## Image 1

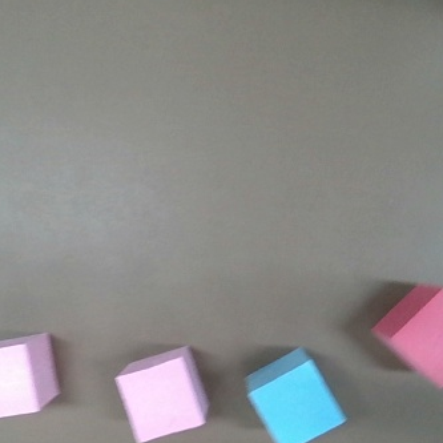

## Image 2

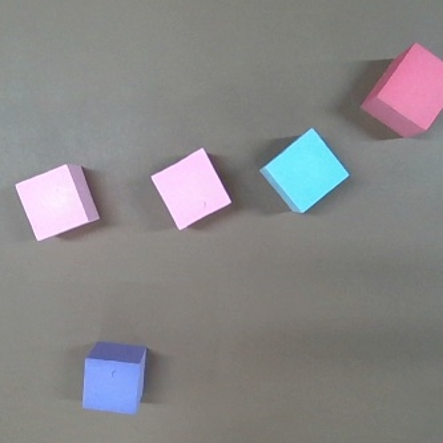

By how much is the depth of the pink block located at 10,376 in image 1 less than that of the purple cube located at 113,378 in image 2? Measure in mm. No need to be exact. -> 101 millimeters
